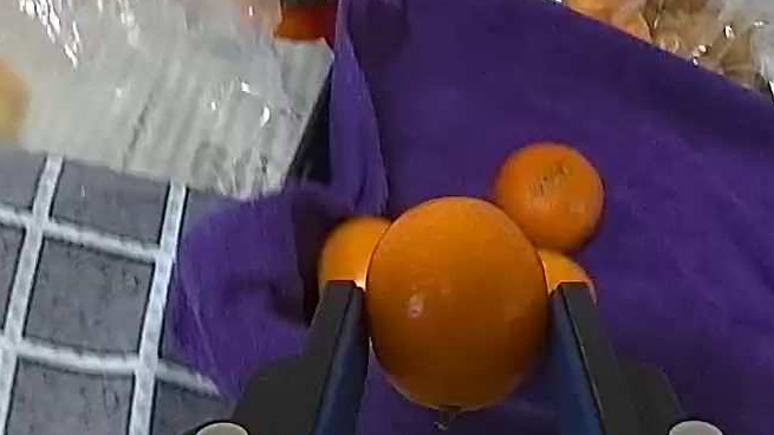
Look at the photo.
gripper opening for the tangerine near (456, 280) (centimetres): 2.9
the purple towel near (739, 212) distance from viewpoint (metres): 0.330
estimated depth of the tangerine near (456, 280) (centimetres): 11.1
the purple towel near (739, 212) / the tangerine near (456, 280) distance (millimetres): 259
